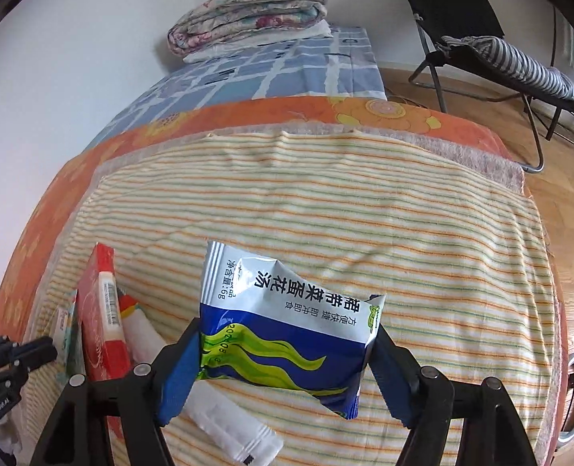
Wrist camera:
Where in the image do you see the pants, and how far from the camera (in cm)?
Pants not found.

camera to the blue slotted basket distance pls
No blue slotted basket visible.

Which sits closer to the camera, the point at (151,172) or the red box, in this frame?
The red box.

